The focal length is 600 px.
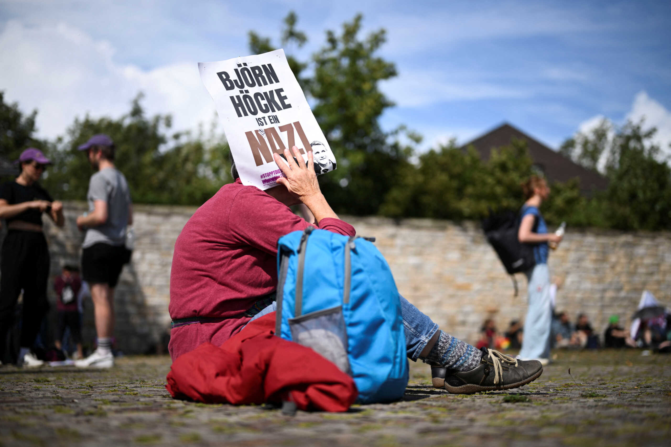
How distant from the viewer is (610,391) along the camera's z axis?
10.4ft

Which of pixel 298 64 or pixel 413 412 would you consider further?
pixel 298 64

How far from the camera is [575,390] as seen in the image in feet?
10.9

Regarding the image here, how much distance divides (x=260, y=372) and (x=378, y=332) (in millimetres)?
488

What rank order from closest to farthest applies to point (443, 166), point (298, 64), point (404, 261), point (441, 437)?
point (441, 437) < point (404, 261) < point (298, 64) < point (443, 166)

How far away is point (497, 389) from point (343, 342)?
1.02m

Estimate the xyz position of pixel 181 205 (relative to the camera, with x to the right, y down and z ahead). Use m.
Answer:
(-3.81, -0.44, 14.84)

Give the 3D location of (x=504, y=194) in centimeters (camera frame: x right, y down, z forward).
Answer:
(702, -120, 2494)

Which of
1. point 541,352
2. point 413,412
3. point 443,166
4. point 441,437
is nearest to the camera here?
point 441,437

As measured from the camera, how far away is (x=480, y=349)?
299 centimetres

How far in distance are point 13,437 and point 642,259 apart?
16018 mm

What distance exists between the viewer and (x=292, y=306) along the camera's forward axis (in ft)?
8.03

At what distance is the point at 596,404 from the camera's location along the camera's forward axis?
258 centimetres

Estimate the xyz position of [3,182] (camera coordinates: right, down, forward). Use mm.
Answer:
(-3126, -382, 5652)

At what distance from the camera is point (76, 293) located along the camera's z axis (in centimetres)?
1005

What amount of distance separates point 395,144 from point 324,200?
24030 millimetres

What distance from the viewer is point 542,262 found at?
6266mm

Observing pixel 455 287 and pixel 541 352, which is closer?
pixel 541 352

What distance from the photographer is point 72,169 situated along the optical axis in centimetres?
3594

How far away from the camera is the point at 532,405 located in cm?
252

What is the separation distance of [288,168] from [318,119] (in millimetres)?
21251

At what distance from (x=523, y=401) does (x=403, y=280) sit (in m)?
10.8

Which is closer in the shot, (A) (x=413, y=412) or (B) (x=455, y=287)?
(A) (x=413, y=412)
